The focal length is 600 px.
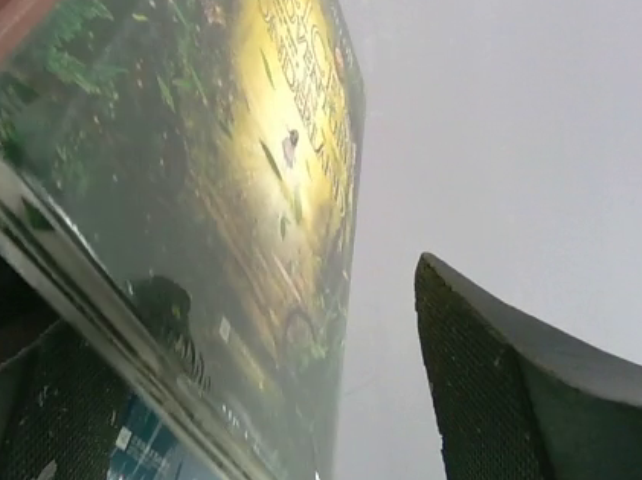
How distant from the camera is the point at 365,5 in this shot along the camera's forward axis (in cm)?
63.6

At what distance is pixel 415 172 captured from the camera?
641mm

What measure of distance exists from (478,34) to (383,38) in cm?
9.8

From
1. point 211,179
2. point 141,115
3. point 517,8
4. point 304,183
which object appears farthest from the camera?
point 517,8

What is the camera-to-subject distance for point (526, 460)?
8.7cm

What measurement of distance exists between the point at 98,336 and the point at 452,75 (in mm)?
574

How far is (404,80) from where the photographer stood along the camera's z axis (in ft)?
2.07

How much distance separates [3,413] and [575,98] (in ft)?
1.95

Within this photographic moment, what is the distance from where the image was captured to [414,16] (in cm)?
62.0

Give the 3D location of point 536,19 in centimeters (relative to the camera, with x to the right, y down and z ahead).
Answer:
(20.9, -21.5, 57.8)

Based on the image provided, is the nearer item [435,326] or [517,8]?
[435,326]

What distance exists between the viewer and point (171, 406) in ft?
0.36

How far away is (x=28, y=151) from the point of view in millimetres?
78

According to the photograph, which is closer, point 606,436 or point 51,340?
point 606,436

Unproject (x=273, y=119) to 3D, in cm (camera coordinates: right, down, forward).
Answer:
(-1.4, -3.6, 17.6)

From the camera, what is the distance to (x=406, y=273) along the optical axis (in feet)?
2.16

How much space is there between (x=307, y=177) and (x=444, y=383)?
0.09m

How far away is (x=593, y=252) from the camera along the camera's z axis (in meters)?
0.59

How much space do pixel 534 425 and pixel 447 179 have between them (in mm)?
562

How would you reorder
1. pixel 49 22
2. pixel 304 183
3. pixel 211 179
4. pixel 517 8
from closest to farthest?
1. pixel 49 22
2. pixel 211 179
3. pixel 304 183
4. pixel 517 8

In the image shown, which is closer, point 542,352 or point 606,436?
point 606,436

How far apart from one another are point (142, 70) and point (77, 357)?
54 mm

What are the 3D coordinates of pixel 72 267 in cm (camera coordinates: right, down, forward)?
(-3.8, 0.4, 8.8)
